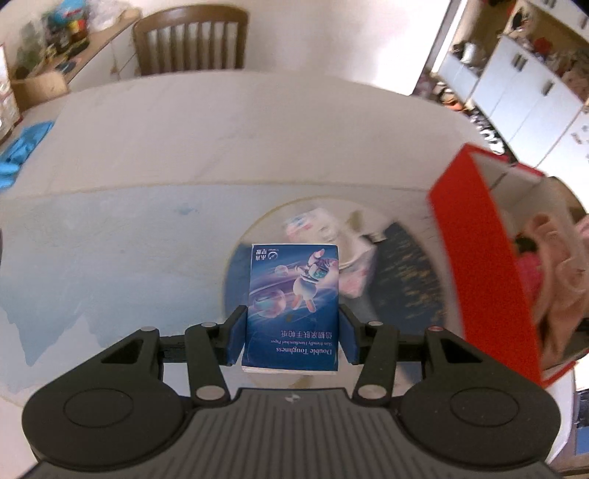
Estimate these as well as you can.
**Question:** Which is at a greater distance from the camera, the spot at pixel (271,136) or the spot at pixel (401,316)?
**Answer:** spot at pixel (271,136)

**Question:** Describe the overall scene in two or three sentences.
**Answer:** A black gripper holds a blue printed package above a large pale table with a patterned surface. A red-sided box with fabric items inside sits on the right, and a blue cloth lies on the left. A wooden chair, a counter and white cabinets are visible in the background.

**Question:** How far away from the viewer does the spot seen at (412,280) sit, in m? Digits only.
**Answer:** 0.289

**Question:** Camera-to-spot at pixel (289,116) range, in m? Digits only.
**Answer:** 0.400

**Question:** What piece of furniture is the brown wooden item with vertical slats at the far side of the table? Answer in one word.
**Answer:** Chair

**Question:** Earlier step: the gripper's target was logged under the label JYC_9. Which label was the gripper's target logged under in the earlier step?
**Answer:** The target was logged under the label JYC_9.

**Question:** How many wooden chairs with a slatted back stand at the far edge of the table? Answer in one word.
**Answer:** One

